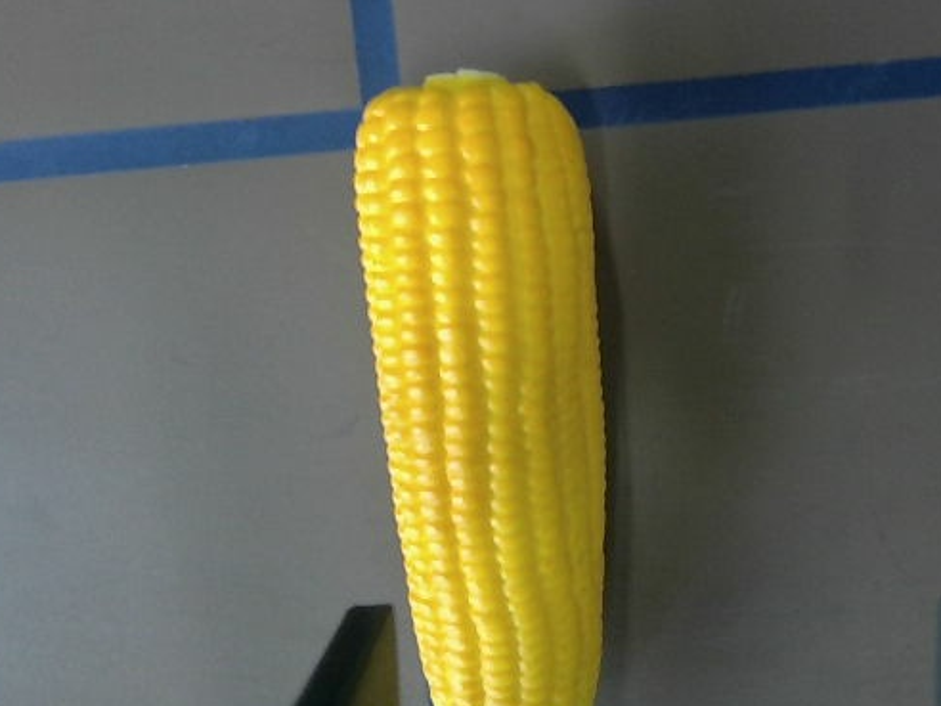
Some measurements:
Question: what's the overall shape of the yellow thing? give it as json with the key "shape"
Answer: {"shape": "long and tapered, roughly cylindrical"}

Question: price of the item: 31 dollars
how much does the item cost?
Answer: the item costs 31 dollars.

Question: how much to move the arm left or right and up or down so it lines up with the corn @ <482, 416>
Use centimetres. Reply in plain English.
Answer: The planar move that aligns the end effector with the corn @ <482, 416> is 3.4 cm to the left and 3.3 cm up.

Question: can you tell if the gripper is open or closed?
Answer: can't tell from this view

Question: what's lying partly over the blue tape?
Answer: the corn cob

Question: Where along the depth axis is the corn @ <482, 416>, counting from the camera? Use centimetres. Reply in plain English.
Answer: From the lens, the corn @ <482, 416> is about 17.9 cm away.

